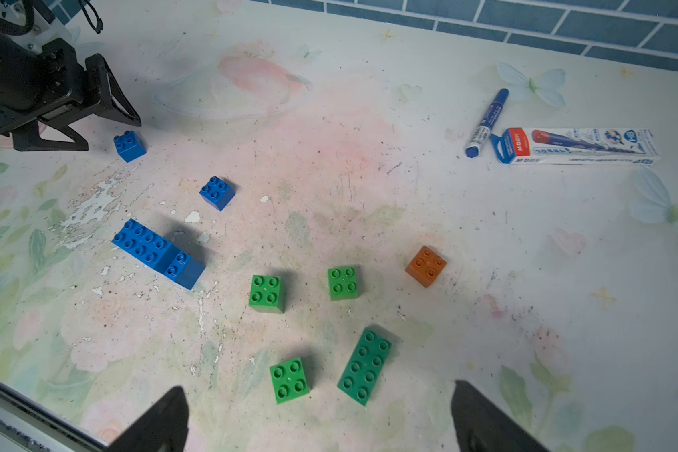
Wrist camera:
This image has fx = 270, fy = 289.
width of the long green brick: 3.2 centimetres
sensor-to-long green brick distance: 27.4 centimetres
